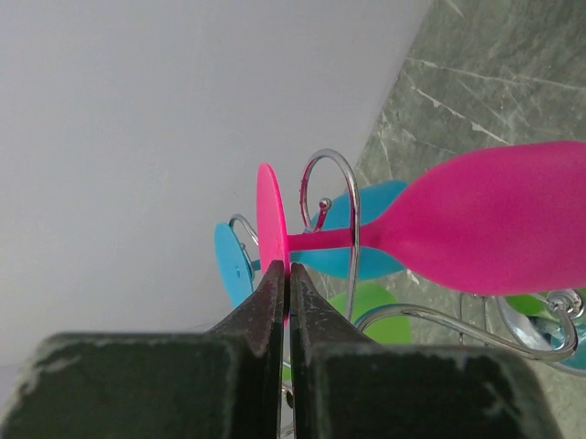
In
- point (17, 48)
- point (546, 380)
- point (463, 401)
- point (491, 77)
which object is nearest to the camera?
point (463, 401)

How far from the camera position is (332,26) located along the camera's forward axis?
0.459 m

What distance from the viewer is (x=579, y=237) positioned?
0.160m

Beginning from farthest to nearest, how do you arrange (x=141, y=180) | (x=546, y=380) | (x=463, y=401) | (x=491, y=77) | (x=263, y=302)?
(x=141, y=180)
(x=491, y=77)
(x=546, y=380)
(x=263, y=302)
(x=463, y=401)

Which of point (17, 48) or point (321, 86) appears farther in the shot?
point (321, 86)

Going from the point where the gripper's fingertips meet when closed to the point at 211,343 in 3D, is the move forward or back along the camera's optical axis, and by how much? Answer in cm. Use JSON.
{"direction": "back", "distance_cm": 11.5}

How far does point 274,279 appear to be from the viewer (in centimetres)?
11.6

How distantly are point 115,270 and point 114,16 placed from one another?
1.173 ft

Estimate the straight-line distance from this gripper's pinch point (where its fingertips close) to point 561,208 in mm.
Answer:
121

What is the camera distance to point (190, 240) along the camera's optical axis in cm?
58.6

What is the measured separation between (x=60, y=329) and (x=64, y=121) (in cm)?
36.4

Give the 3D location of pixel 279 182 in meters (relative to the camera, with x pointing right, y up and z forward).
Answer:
(-0.020, 0.065, 0.592)

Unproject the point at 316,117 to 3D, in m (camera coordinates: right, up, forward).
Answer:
(0.036, 0.157, 0.540)

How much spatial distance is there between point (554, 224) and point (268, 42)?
15.16 inches

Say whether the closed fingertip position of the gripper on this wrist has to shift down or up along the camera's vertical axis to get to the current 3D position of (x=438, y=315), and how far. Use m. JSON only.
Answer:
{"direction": "down", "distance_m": 0.053}

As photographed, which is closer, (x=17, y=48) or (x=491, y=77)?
(x=17, y=48)

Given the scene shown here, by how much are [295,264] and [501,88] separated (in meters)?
0.412

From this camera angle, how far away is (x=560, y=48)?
1.202ft

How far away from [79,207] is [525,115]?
0.552 m

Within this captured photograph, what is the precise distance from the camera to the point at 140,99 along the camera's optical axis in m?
0.414

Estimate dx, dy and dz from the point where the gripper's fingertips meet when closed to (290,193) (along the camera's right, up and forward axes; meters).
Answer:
(-0.004, 0.068, 0.470)

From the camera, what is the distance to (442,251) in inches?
6.41

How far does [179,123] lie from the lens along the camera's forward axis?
1.492 ft

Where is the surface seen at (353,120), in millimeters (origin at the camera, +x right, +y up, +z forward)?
(99, 163, 575)

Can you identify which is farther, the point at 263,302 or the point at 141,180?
the point at 141,180

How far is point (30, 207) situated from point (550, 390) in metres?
0.637

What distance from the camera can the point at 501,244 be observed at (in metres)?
0.158
